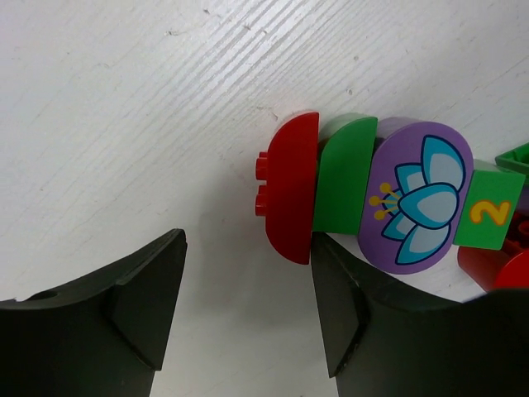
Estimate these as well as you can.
In the real world, the longest dimension of the green brick at [494, 190] is about 3.2 cm.
The green brick at [494, 190] has a width of 1.9 cm.
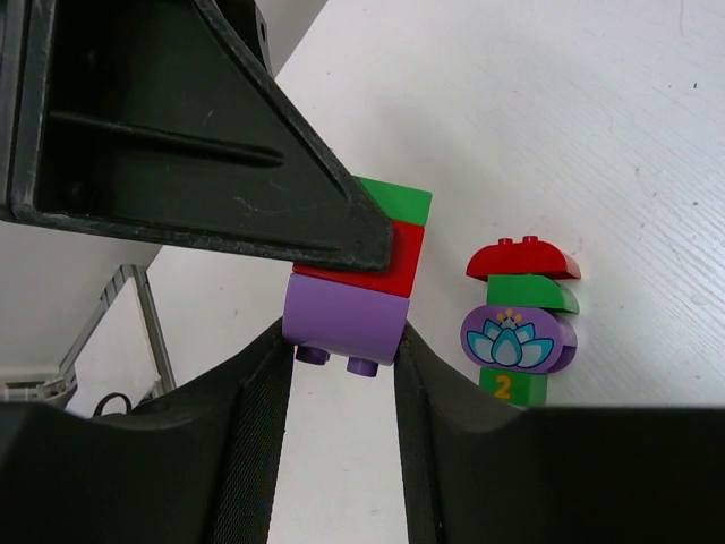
In the real world, the longest dimension of the purple brick at [335, 317] is about 3.2 cm.
